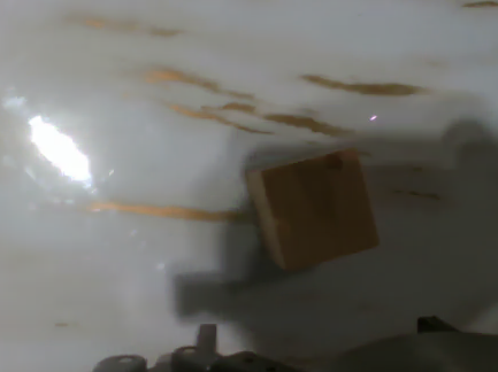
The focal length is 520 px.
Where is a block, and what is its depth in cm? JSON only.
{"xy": [309, 199], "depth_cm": 24.7}
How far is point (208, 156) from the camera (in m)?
0.287
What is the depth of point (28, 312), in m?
0.282
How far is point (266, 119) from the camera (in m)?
0.290
